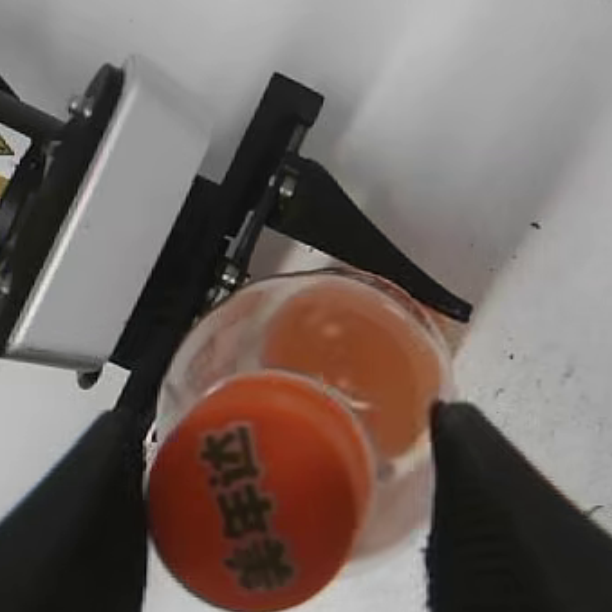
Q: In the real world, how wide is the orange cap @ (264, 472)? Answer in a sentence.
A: The orange cap @ (264, 472) has a width of 1.1 inches.
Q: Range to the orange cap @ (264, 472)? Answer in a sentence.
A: The orange cap @ (264, 472) has a depth from the camera of 4.6 inches.
